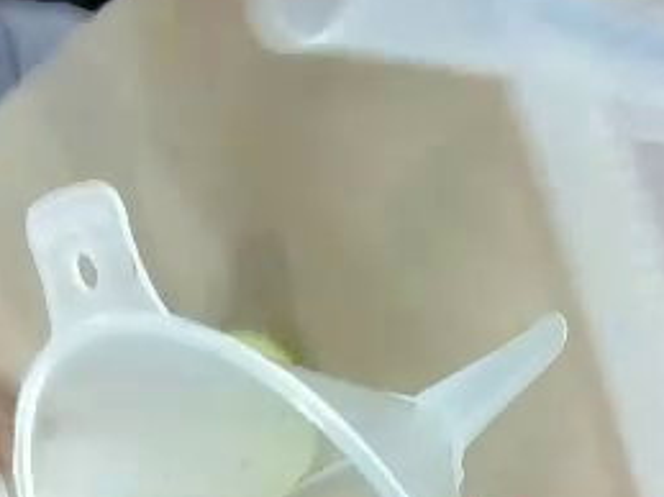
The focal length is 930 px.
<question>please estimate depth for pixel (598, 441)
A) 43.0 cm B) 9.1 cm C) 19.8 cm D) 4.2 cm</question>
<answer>A)</answer>
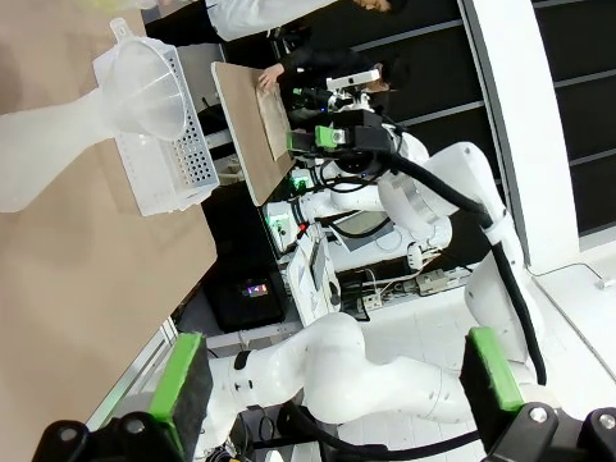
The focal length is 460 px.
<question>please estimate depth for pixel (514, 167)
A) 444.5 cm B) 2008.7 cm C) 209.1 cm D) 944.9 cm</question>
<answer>A)</answer>
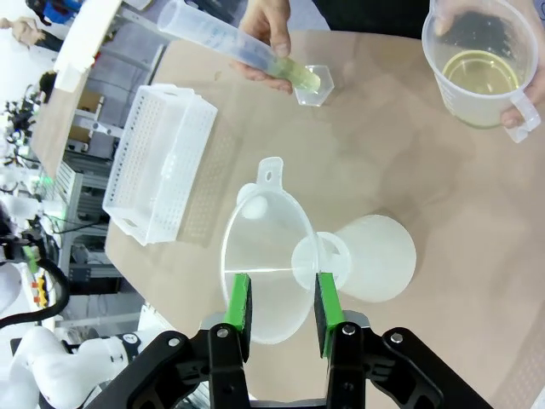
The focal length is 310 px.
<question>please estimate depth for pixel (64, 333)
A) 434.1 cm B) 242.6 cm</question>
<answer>B)</answer>
